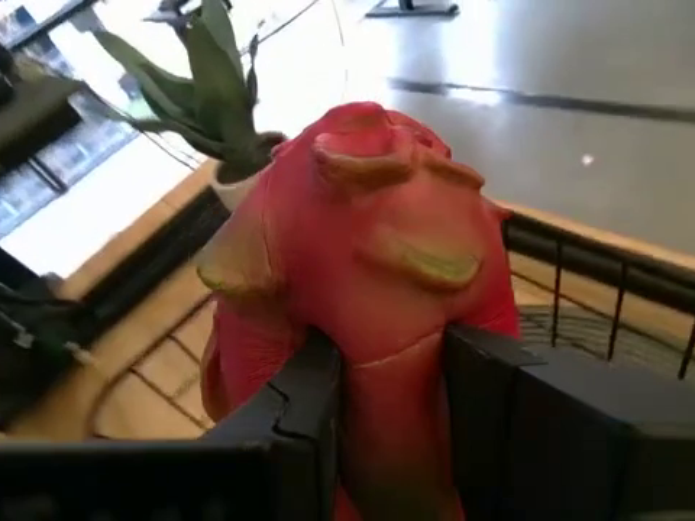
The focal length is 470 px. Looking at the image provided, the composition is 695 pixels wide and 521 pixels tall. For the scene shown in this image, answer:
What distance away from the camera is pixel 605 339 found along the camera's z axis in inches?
11.79

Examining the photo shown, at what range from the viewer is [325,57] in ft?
10.922

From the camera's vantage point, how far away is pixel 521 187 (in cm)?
178.2

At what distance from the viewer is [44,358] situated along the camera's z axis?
1.544 ft

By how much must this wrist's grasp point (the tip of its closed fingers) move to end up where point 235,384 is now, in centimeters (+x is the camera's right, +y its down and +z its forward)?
(-3.5, 1.1, 0.2)

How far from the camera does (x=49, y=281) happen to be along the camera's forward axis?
59.3cm

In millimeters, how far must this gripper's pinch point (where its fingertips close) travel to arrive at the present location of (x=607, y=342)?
246

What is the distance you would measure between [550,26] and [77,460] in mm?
2990

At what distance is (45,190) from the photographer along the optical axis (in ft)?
11.008

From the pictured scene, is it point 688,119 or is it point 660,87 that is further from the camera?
point 660,87

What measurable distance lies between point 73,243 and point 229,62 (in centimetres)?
290.6

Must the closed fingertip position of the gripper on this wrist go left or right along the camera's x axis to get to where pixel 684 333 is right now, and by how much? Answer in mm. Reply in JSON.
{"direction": "right", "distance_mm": 196}

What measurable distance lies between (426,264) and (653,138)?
2000 millimetres

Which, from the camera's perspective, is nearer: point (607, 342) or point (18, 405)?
point (607, 342)

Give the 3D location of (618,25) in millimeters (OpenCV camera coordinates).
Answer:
(1313, -1140, 2273)

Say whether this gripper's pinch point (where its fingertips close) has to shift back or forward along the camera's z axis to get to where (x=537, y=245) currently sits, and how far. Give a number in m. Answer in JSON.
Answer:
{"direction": "forward", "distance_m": 0.255}

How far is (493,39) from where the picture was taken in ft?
8.695

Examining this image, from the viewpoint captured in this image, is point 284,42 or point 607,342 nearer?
point 607,342

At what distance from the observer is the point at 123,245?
0.609 metres

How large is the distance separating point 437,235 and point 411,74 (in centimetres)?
287.0

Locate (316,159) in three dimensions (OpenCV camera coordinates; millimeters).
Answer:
(-7, -21, 99)

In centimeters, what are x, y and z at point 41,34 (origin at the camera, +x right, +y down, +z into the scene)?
(-193.0, -142.8, 287.2)

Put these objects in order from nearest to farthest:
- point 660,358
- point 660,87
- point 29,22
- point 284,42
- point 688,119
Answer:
point 660,358, point 688,119, point 660,87, point 29,22, point 284,42

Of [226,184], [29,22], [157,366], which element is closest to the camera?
[157,366]

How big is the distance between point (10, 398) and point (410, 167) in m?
0.530

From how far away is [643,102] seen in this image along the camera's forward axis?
185.1 centimetres

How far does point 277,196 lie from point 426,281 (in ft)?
0.125
